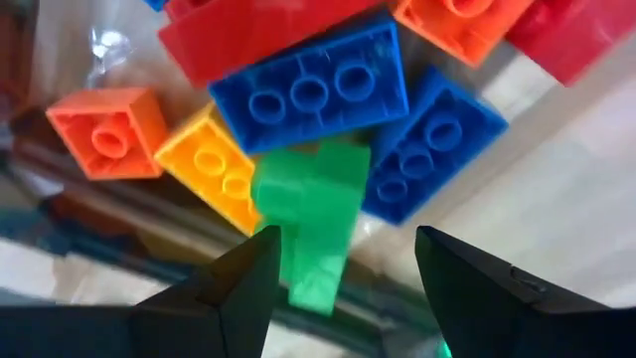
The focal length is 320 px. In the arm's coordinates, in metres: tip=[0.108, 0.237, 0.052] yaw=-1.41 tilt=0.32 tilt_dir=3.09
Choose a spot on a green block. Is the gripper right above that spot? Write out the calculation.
Green block: pixel (308, 185)
Going straight down, the gripper lands at: (350, 233)
Error right in the picture ≈ -0.014 m
Error up in the picture ≈ 0.018 m
Picture right, in the arm's axes = (cos(yaw), sin(yaw)) = (cos(-1.41), sin(-1.41)) = (0.160, -0.987)
Picture up, in the arm's axes = (-sin(yaw), cos(yaw)) = (0.987, 0.160)
Move = error right × picture right + error up × picture up = -0.014 × (0.160, -0.987) + 0.018 × (0.987, 0.160) = (0.016, 0.017) m
Goal = tip + move = (0.108, 0.237) + (0.016, 0.017) = (0.124, 0.254) m
Distance to move = √(0.016² + 0.017²) = 0.023 m
Lined up (within 0.02 m)? 0.023 ≥ 0.02, so no
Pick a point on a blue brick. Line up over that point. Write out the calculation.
Blue brick: pixel (323, 90)
Going straight down, the gripper lands at: (350, 233)
Error right in the picture ≈ -0.012 m
Error up in the picture ≈ 0.038 m
Picture right, in the arm's axes = (cos(yaw), sin(yaw)) = (cos(-1.41), sin(-1.41)) = (0.160, -0.987)
Picture up, in the arm's axes = (-sin(yaw), cos(yaw)) = (0.987, 0.160)
Move = error right × picture right + error up × picture up = -0.012 × (0.160, -0.987) + 0.038 × (0.987, 0.160) = (0.036, 0.018) m
Goal = tip + move = (0.108, 0.237) + (0.036, 0.018) = (0.144, 0.255) m
Distance to move = √(0.036² + 0.018²) = 0.040 m
Lined up to begin with (within 0.02 m)? 0.040 ≥ 0.02, so no
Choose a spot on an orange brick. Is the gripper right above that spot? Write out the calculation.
Orange brick: pixel (106, 120)
Going straight down, the gripper lands at: (350, 233)
Error right in the picture ≈ -0.095 m
Error up in the picture ≈ 0.026 m
Picture right, in the arm's axes = (cos(yaw), sin(yaw)) = (cos(-1.41), sin(-1.41)) = (0.160, -0.987)
Picture up, in the arm's axes = (-sin(yaw), cos(yaw)) = (0.987, 0.160)
Move = error right × picture right + error up × picture up = -0.095 × (0.160, -0.987) + 0.026 × (0.987, 0.160) = (0.010, 0.098) m
Goal = tip + move = (0.108, 0.237) + (0.010, 0.098) = (0.118, 0.335) m
Distance to move = √(0.010² + 0.098²) = 0.099 m
Lined up (within 0.02 m)? 0.099 ≥ 0.02, so no
